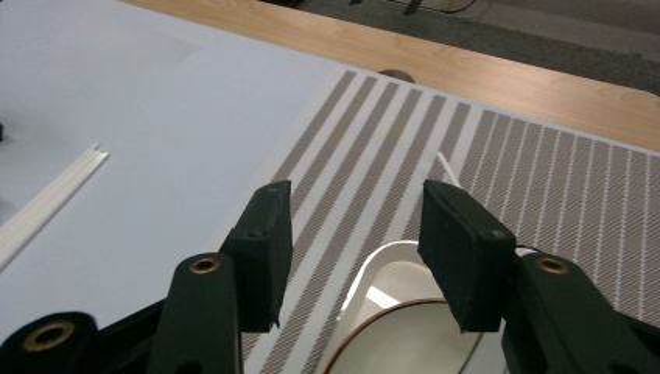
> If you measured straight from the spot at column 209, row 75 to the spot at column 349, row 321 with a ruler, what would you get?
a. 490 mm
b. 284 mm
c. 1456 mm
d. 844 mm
b. 284 mm
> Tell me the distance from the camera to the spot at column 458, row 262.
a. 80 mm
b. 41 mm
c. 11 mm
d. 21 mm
a. 80 mm
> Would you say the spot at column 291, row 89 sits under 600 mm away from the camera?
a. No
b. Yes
b. Yes
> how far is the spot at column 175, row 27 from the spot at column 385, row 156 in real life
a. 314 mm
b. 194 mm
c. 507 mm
a. 314 mm
